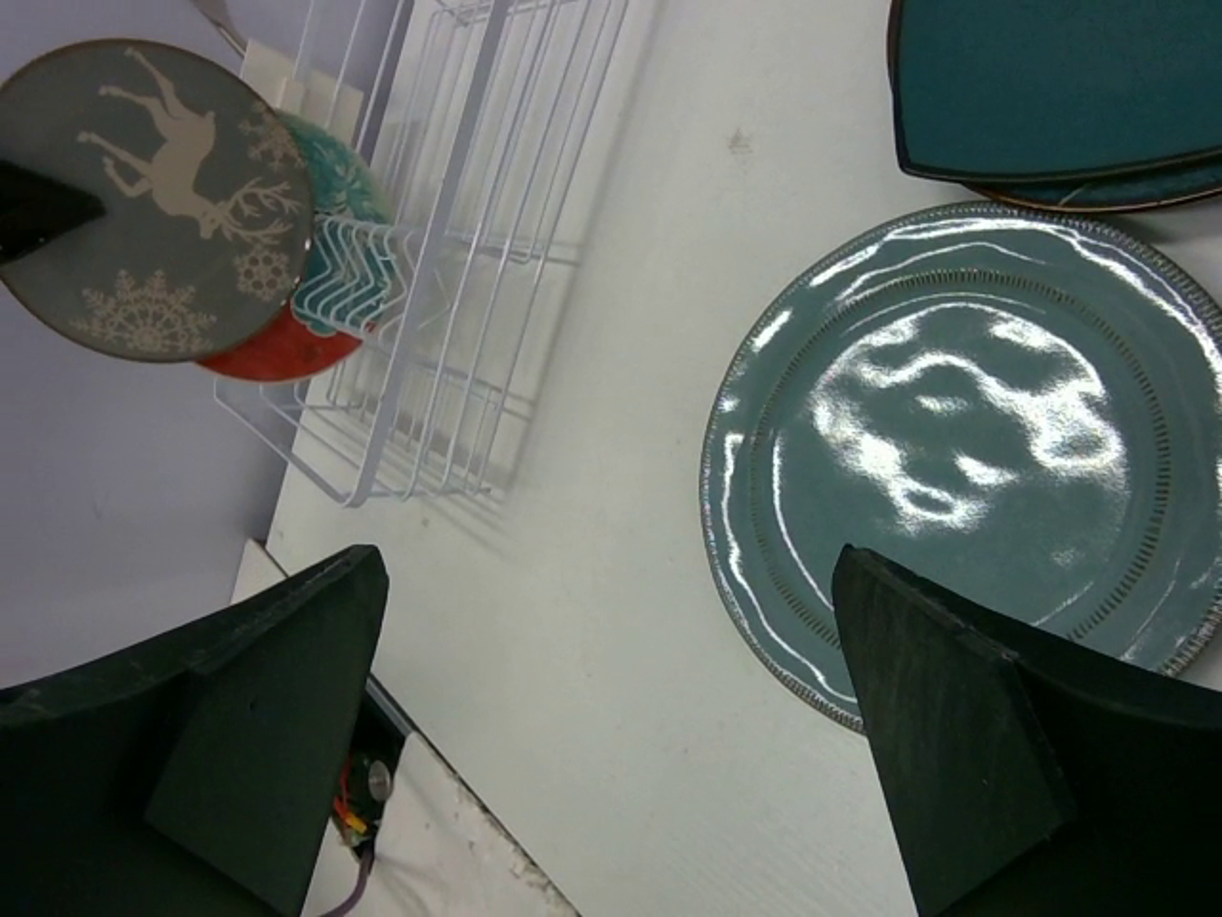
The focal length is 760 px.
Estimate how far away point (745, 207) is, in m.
0.409
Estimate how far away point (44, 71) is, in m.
0.456
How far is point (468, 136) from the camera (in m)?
0.418
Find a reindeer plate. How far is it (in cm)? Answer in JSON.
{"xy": [193, 258], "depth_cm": 53.6}
